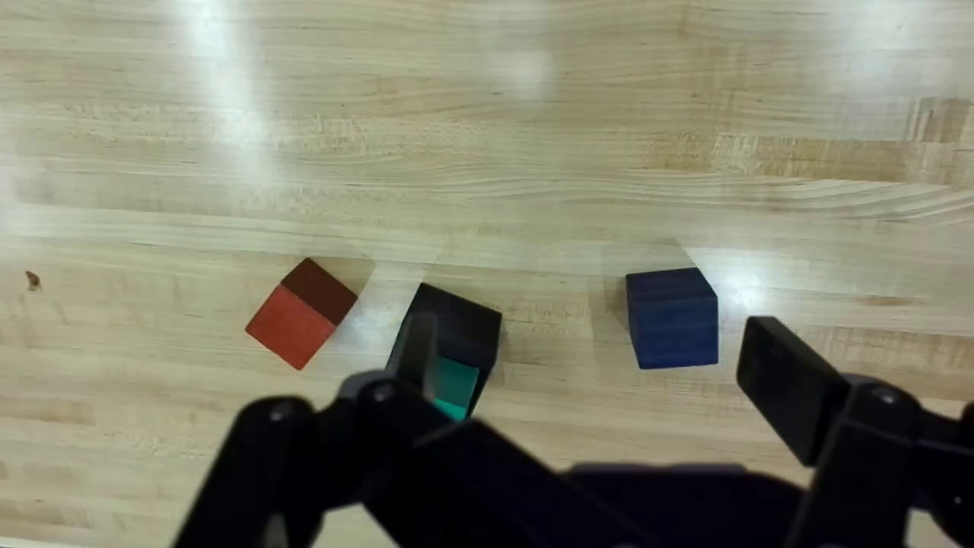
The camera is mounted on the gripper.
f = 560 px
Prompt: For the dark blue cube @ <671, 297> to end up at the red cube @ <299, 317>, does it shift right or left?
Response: left

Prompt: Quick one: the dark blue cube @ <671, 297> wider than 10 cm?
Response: no

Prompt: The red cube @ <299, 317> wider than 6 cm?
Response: no

